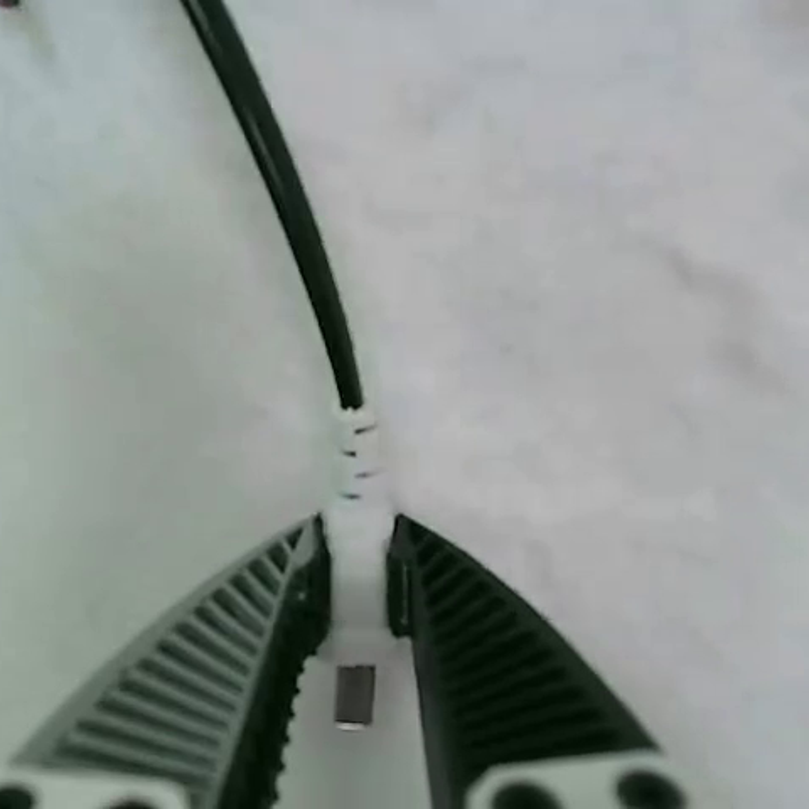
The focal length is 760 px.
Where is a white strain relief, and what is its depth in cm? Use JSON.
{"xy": [358, 518], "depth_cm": 12.5}
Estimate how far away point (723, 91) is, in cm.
10.2
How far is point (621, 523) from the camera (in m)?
0.125
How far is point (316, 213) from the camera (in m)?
0.128
